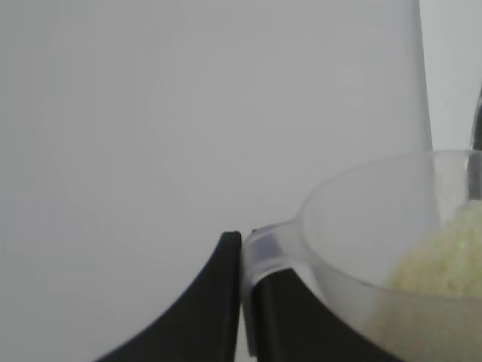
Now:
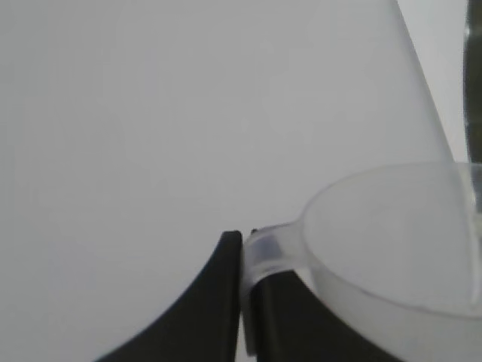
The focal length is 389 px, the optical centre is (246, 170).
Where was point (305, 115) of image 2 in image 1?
[305, 78]
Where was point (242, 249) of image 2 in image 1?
on the gripper
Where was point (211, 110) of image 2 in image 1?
[211, 52]
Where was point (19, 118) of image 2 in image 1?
[4, 15]
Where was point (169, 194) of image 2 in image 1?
[153, 130]
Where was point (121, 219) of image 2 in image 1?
[98, 146]
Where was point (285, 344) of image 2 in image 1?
on the gripper
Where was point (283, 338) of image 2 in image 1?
on the gripper
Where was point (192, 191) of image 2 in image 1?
[177, 131]
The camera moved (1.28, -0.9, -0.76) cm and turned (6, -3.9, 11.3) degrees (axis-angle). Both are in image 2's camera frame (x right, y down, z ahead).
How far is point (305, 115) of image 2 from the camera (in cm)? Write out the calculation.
Same point in image 1: (305, 78)
Lens distortion: small
Corrected for the turn = (305, 78) rotated by (-6, 3.9, -11.3) degrees = (316, 107)
Shift in x = 316 − 305 = 11 px
Pixels from centre = 316 − 246 = 70 px
Depth = (focal length × move right − pixels from centre × move ahead) / shift = (389 × 1.28 − 70 × (-0.76)) / 11 = (497.92 − (-53.2)) / 11 = 551.12 / 11 = 50.1 cm
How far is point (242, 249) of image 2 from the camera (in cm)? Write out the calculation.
Same point in image 1: it moves with the camera, so can't triangulate
Depth ≈ 10.7 cm
